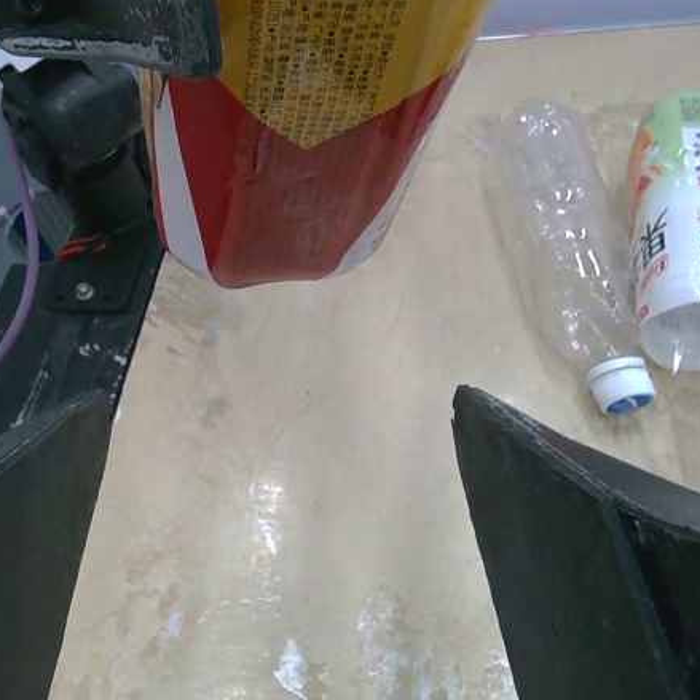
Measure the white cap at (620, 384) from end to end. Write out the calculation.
Physical span ~ 2.9 cm
Opposite edges: (612, 360), (629, 410)
Apparent span = sqrt((629 - 612)**2 + (410 - 360)**2) = 53 px
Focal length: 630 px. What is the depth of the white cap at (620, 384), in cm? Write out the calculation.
Depth = focal length * physical span / apparent span = 630 * 2.9 / 53 = 34.5 cm
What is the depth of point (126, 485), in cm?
39.2
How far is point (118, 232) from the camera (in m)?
0.505
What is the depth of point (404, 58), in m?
0.107
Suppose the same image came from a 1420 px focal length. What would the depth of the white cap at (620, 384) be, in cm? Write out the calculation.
Depth = focal length * physical span / apparent span = 1420 * 2.9 / 53 = 77.7 cm
